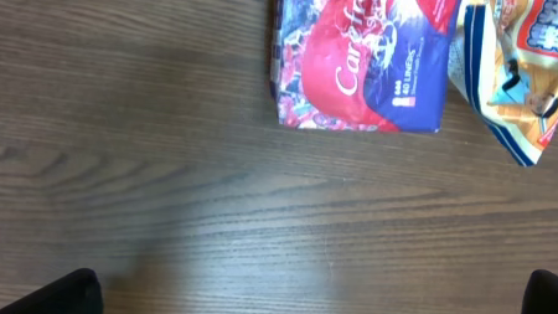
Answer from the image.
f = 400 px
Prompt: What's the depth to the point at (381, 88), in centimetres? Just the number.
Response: 26.1

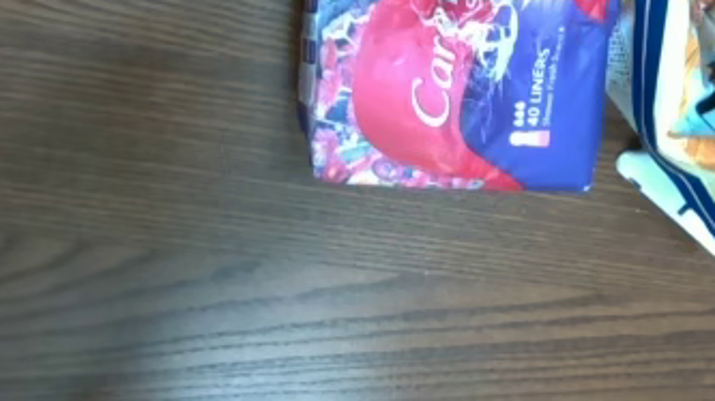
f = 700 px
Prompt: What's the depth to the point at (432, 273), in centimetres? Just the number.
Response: 34.6

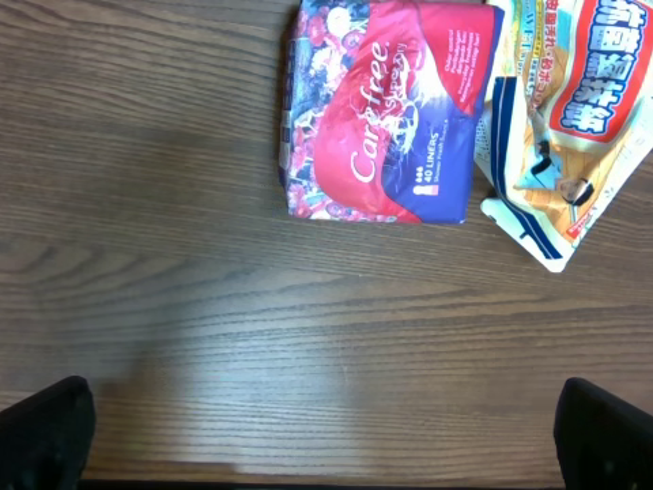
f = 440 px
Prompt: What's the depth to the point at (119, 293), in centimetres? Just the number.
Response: 32.3

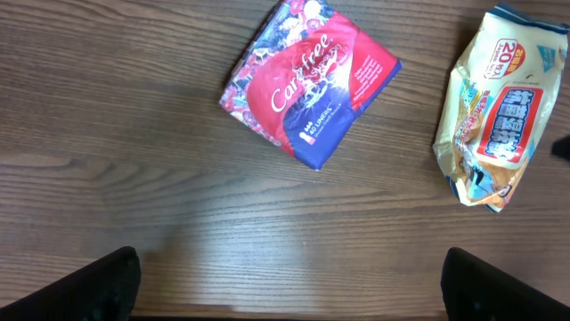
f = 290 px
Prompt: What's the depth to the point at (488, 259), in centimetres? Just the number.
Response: 41.5

